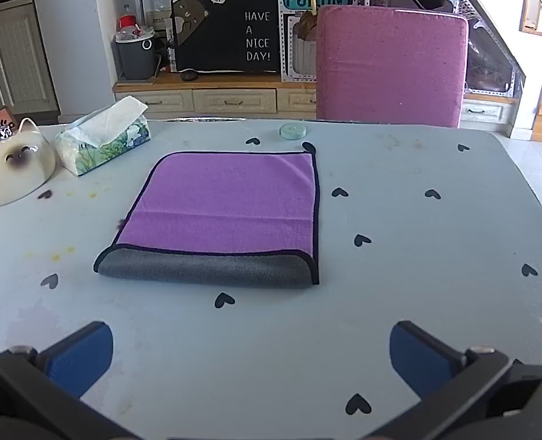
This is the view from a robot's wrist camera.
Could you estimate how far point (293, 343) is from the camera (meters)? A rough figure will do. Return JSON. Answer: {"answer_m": 0.5}
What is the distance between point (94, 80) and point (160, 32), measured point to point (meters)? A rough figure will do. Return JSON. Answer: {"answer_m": 0.5}
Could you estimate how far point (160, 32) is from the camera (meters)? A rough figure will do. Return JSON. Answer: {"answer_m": 2.4}
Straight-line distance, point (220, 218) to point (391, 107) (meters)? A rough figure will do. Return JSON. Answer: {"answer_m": 1.7}
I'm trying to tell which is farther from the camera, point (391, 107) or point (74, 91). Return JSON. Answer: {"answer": "point (74, 91)"}
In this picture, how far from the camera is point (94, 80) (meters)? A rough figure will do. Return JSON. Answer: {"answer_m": 2.4}
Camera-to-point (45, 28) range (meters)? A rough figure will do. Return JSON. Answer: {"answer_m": 2.2}
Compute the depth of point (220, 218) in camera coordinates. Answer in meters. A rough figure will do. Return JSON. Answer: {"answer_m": 0.6}
